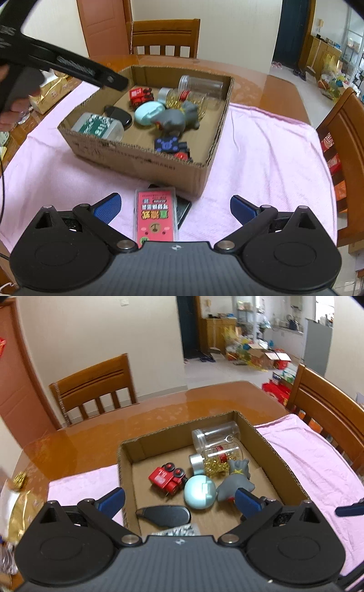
[request] For this image, determine the depth of the light blue egg-shaped case @ (199, 494).
[reply] 252 millimeters, roughly.
[request] dist the cardboard box @ (279, 461) to the spot at (62, 390)?
[reply] Straight line: 822 millimeters.
[request] which is deeper the red toy truck @ (167, 480) or the brown table @ (114, 432)
[reply] The brown table, by depth.
[request] Please tell me the depth of the cardboard box @ (279, 461) as seen from the camera.
[reply] The depth is 237 millimeters.
[request] Is the spot at (306, 481) set back farther from the camera than the spot at (185, 361)?
[reply] No
[request] Pick the nearer of the spot at (273, 423) and the spot at (91, 342).
[reply] I'd say the spot at (273, 423).
[request] The red toy truck @ (167, 480) to the brown table @ (114, 432), how far?
[reply] roughly 259 millimeters
[request] How far off is the spot at (103, 445) from whoever took this picture?
[reply] I'd say 415 millimeters.
